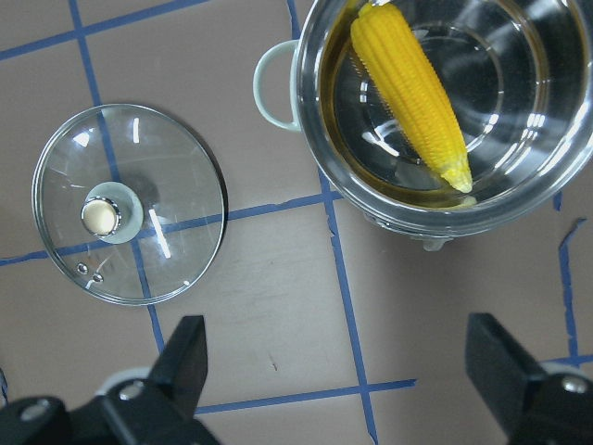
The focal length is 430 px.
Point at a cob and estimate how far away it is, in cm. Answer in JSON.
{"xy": [387, 48], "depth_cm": 35.8}
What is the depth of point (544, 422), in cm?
8.1
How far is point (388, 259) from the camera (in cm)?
48.9
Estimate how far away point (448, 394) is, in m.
0.51
